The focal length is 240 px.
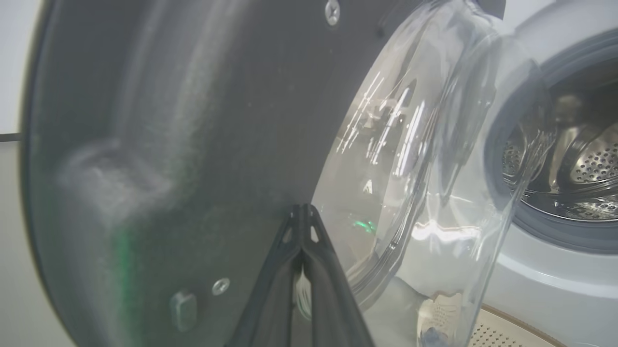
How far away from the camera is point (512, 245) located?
1.351 ft

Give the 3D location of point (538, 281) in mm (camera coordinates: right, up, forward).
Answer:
(409, -198, 401)

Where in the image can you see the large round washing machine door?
[193,144]

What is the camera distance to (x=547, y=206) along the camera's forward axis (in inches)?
14.34

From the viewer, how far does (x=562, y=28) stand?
10.56 inches

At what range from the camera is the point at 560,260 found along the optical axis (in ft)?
1.24

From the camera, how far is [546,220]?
14.69 inches

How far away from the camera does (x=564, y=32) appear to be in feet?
0.88

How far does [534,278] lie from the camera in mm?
404

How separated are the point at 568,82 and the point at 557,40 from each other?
5.6cm

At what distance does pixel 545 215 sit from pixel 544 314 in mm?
207

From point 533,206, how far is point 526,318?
0.24 meters

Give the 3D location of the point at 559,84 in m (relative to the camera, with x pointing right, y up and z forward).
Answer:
(0.333, 0.113, 0.295)

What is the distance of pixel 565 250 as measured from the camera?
36.9 centimetres
